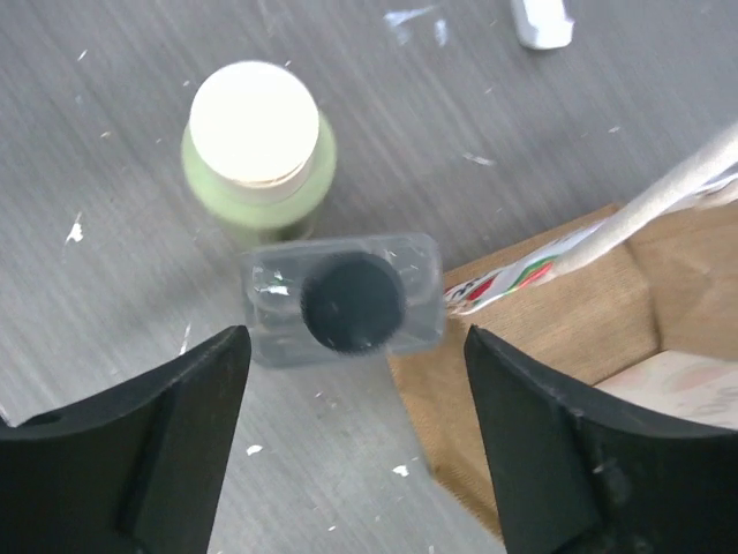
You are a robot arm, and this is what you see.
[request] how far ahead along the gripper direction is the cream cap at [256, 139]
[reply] 66mm
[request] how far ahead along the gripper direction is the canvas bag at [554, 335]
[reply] 112mm
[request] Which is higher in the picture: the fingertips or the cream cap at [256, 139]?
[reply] the cream cap at [256, 139]
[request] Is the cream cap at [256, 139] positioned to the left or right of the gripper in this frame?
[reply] left
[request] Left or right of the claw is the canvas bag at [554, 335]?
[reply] right
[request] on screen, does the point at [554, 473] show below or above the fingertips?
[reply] below
